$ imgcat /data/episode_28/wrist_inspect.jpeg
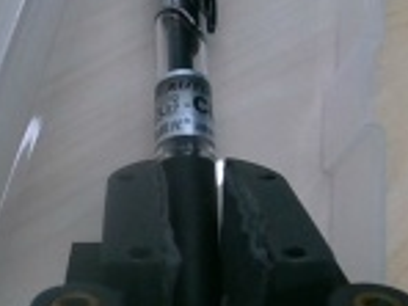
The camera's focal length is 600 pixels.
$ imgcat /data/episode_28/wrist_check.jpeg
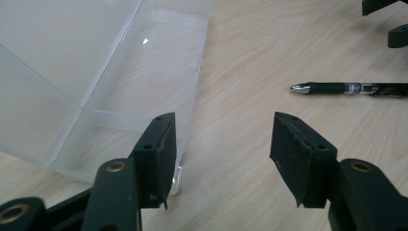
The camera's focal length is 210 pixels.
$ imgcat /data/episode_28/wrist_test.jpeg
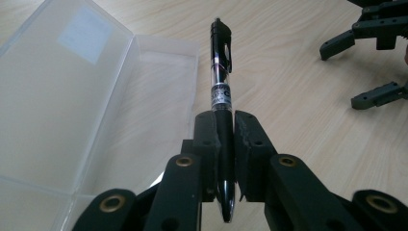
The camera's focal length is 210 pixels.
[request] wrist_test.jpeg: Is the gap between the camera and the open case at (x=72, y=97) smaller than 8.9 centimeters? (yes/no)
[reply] No
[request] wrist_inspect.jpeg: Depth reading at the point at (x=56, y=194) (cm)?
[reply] 12.0
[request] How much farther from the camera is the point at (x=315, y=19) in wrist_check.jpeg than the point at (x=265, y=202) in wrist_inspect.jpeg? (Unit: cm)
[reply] 19.8
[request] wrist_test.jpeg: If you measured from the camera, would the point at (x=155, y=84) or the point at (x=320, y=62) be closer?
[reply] point at (x=155, y=84)
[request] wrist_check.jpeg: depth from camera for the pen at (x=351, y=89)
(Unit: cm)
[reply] 20.1
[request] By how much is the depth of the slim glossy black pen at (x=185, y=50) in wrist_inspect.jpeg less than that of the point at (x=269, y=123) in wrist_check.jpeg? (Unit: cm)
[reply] 6.2
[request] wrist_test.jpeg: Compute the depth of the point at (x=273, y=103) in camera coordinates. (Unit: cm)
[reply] 22.3
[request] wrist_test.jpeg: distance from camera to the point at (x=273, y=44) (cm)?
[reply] 28.0
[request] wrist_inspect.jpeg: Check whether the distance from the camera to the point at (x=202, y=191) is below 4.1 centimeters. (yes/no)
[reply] No
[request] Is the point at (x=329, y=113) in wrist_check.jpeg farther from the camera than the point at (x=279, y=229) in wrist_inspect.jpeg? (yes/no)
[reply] Yes
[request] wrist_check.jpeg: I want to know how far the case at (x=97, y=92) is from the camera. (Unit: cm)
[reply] 16.6
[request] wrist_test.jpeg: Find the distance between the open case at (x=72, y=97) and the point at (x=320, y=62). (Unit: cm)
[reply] 28.1
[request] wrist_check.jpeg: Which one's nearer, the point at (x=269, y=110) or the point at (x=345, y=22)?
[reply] point at (x=269, y=110)
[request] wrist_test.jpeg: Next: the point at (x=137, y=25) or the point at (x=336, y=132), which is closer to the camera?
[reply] point at (x=336, y=132)
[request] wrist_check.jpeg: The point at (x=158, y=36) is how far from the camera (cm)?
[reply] 22.0
